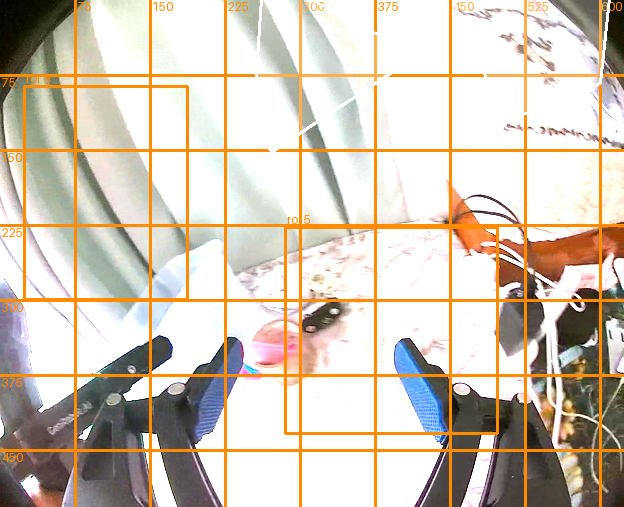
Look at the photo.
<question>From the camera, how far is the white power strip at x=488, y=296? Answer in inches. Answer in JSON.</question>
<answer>{"estimate_in": 9.6}</answer>
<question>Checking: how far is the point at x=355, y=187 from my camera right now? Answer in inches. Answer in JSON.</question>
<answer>{"estimate_in": 16.5}</answer>
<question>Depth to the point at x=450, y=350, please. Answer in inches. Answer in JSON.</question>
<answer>{"estimate_in": 9.9}</answer>
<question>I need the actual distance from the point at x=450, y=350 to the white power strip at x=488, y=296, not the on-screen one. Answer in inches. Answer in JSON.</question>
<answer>{"estimate_in": 3.3}</answer>
